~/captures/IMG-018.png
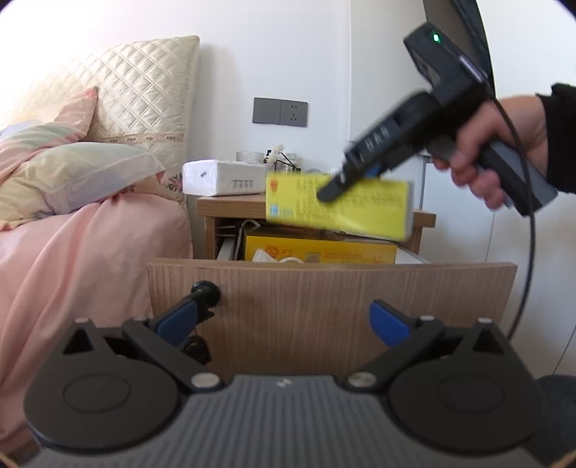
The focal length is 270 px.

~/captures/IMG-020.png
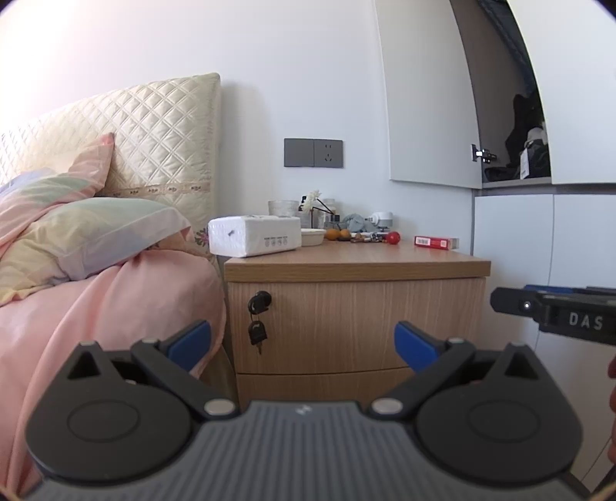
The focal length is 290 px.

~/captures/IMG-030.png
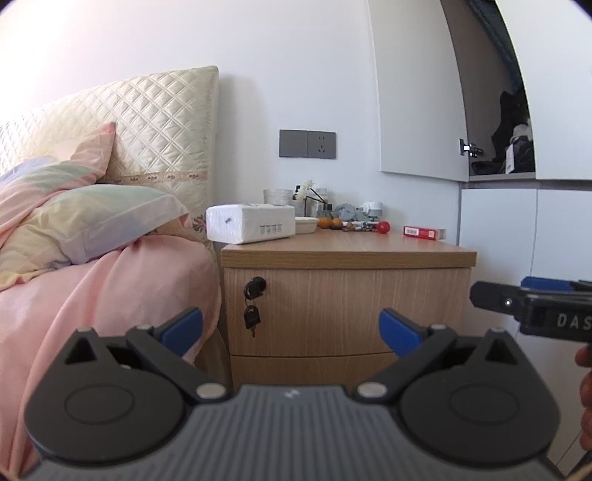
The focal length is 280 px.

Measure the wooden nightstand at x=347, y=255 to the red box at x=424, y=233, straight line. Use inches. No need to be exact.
~10 in
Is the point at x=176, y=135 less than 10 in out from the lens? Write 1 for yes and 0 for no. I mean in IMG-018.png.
0
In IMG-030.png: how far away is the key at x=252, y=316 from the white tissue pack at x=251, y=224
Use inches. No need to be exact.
About 5 in, straight-line.
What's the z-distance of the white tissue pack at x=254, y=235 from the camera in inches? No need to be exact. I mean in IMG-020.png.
Roughly 16 in.
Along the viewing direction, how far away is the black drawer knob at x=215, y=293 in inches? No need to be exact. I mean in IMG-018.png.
Depth: 7 in.
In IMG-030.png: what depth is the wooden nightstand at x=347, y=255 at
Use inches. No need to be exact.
Roughly 14 in from the viewpoint.
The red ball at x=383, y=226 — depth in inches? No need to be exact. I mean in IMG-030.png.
I'd estimate 24 in.
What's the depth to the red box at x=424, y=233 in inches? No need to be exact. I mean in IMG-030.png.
It's roughly 21 in from the lens.
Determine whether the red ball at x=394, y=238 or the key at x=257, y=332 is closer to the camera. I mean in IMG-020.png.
That would be the key.
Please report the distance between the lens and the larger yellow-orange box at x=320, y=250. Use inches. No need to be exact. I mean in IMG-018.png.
That's 17 in.
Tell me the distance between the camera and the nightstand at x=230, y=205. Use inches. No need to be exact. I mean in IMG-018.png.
Around 15 in.
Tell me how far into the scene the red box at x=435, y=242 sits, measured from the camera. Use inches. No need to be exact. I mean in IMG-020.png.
Depth: 21 in.
